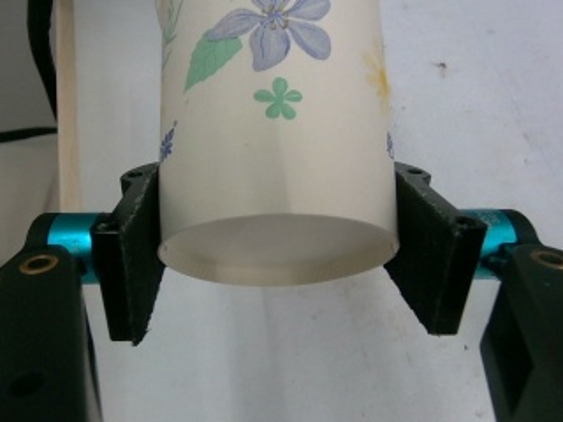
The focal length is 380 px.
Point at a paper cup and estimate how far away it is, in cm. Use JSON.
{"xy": [278, 203], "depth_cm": 7.3}
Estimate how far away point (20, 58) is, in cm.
107.1
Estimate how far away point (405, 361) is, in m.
0.20
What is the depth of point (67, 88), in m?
0.26
